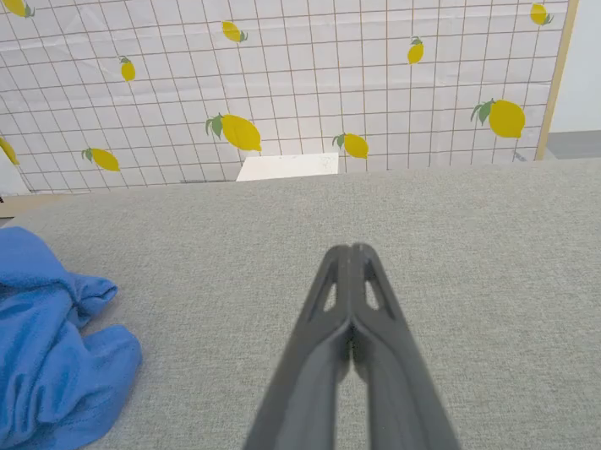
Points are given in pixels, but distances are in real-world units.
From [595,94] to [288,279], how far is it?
3.537 ft

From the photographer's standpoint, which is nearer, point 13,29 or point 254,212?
point 254,212

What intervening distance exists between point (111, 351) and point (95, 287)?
0.232 feet

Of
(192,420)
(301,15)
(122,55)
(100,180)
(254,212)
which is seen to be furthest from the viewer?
(100,180)

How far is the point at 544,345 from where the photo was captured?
226 millimetres

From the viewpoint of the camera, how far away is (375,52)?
2.632ft

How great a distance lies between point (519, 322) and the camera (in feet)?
0.79

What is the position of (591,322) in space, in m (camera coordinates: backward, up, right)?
(-0.233, -0.060, 0.177)

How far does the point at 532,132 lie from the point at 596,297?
2.422ft

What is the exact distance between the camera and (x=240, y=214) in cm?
38.7

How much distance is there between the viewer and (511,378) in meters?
0.21

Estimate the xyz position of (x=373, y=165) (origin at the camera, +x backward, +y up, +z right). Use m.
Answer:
(-0.939, 0.140, 0.167)

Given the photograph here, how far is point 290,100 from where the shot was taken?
34.47 inches

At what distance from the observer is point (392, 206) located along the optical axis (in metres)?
0.36

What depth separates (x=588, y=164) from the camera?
1.314ft

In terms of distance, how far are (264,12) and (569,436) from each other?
2.629ft

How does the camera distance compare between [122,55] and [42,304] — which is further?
[122,55]

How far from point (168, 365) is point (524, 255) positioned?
9.98 inches

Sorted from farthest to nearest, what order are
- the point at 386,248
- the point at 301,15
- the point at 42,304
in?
the point at 301,15
the point at 386,248
the point at 42,304

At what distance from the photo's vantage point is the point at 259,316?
0.28 meters

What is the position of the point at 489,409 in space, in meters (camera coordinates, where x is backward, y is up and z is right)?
(-0.203, -0.096, 0.098)

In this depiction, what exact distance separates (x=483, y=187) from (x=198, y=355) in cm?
28.9

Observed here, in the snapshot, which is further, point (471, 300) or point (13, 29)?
point (13, 29)
